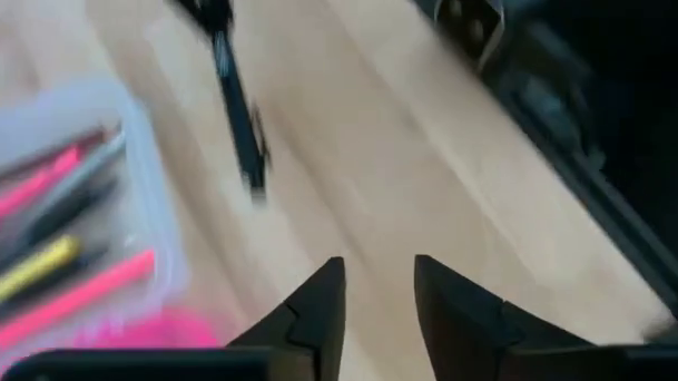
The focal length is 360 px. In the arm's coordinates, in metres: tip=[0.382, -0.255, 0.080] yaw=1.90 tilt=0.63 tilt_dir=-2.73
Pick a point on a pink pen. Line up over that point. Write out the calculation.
Pink pen: at (20, 196)
Where the gripper would land: (372, 284)
Error right in the image ≈ -0.204 m
Error up in the image ≈ 0.051 m
Image right, in the arm's axes = (cos(yaw), sin(yaw)) = (cos(1.90), sin(1.90)) = (-0.323, 0.946)
Image up, in the arm's axes = (-sin(yaw), cos(yaw)) = (-0.946, -0.323)
Move = error right · image right + error up · image up = -0.204 · (-0.323, 0.946) + 0.051 · (-0.946, -0.323) = (0.018, -0.209) m
New position = tip + move = (0.382, -0.255) + (0.018, -0.209) = (0.400, -0.464) m
Distance to move = √(0.018² + (-0.209)²) = 0.210 m
Lined up to begin with (within 0.02 m)? 0.210 ≥ 0.02, so no
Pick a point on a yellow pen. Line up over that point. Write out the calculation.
Yellow pen: at (57, 255)
Where the gripper would land: (372, 284)
Error right in the image ≈ -0.172 m
Error up in the image ≈ 0.016 m
Image right, in the arm's axes = (cos(yaw), sin(yaw)) = (cos(1.90), sin(1.90)) = (-0.323, 0.946)
Image up, in the arm's axes = (-sin(yaw), cos(yaw)) = (-0.946, -0.323)
Move = error right · image right + error up · image up = -0.172 · (-0.323, 0.946) + 0.016 · (-0.946, -0.323) = (0.040, -0.168) m
New position = tip + move = (0.382, -0.255) + (0.040, -0.168) = (0.422, -0.423) m
Distance to move = √(0.040² + (-0.168)²) = 0.173 m
Lined up to begin with (within 0.02 m)? 0.173 ≥ 0.02, so no
